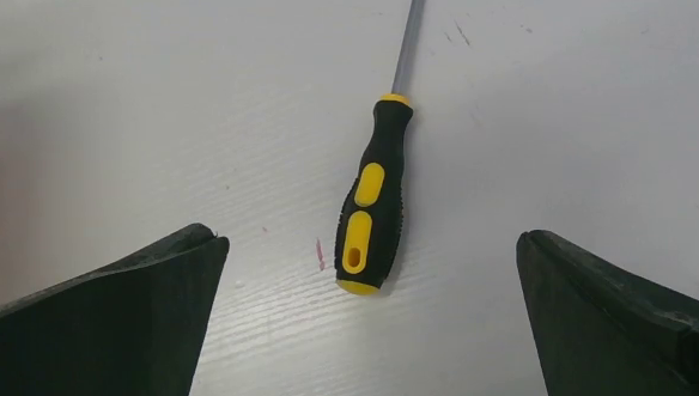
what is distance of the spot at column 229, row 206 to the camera 287 millimetres
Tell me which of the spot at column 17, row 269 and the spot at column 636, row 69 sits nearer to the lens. The spot at column 636, row 69
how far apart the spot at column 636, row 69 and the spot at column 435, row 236 139 millimetres
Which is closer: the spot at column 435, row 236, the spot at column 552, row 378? The spot at column 552, row 378
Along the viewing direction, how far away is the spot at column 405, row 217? 267 millimetres
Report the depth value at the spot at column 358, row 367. 254 millimetres
